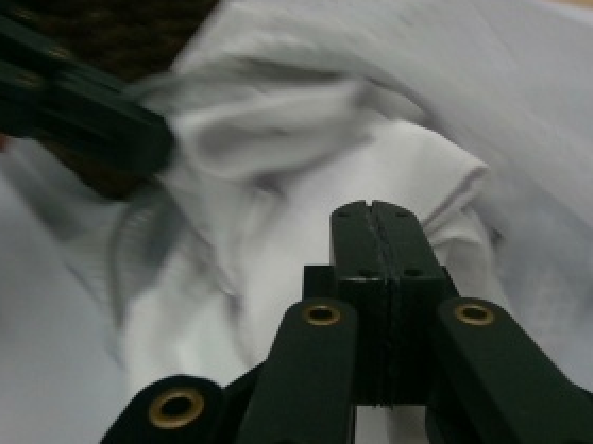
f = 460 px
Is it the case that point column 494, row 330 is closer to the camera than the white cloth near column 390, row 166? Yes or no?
yes
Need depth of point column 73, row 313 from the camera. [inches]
8.5 inches
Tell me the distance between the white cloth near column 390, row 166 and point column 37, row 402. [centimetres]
16.7 centimetres
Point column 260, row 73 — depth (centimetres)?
13.1 centimetres
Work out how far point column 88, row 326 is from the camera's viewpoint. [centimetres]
20.9 centimetres
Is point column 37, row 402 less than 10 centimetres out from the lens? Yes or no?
no
